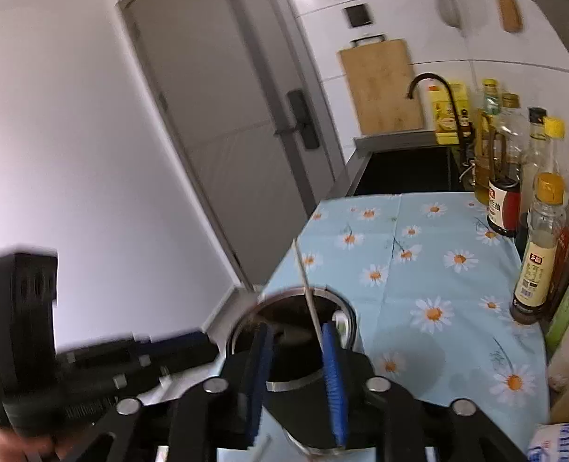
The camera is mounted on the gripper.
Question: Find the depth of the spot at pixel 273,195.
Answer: 150.4 centimeters

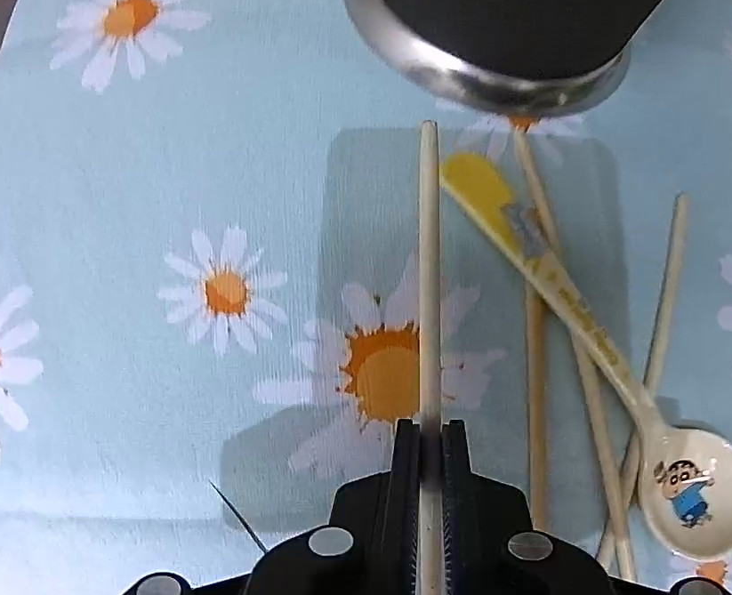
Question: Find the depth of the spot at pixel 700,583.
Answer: 6.2 centimeters

